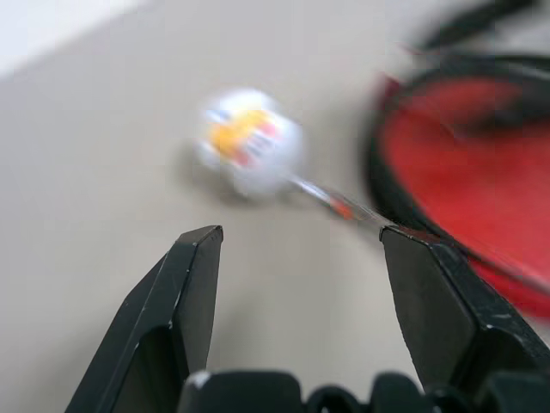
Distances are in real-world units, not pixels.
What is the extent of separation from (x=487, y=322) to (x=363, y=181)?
0.14 metres

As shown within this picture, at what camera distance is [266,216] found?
0.610ft

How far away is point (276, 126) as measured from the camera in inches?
7.36

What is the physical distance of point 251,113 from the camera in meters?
0.19

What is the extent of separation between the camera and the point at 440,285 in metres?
0.07

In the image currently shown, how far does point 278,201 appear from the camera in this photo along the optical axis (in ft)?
0.63

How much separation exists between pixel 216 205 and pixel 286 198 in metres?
0.04

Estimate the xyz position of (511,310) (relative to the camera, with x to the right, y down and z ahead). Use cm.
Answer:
(4.4, 1.9, 6.3)

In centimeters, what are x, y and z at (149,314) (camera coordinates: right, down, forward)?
(-2.3, 1.9, 6.3)

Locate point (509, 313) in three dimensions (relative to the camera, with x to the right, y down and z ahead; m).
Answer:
(0.043, 0.019, 0.062)

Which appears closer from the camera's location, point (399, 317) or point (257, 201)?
point (399, 317)

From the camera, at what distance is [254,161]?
0.18 metres

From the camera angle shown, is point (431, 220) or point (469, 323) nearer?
point (469, 323)

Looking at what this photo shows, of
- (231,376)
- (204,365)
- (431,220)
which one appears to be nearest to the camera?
(231,376)

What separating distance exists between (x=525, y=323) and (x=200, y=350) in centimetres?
6.4

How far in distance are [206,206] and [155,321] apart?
13.4 centimetres

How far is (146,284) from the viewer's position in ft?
0.22

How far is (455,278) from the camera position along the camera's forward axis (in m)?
0.07

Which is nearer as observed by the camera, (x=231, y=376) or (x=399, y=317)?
(x=231, y=376)

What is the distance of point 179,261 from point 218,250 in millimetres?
25

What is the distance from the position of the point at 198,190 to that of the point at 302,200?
6.1 cm

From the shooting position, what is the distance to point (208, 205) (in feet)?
0.63

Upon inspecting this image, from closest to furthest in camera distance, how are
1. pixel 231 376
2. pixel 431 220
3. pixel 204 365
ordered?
pixel 231 376 → pixel 204 365 → pixel 431 220
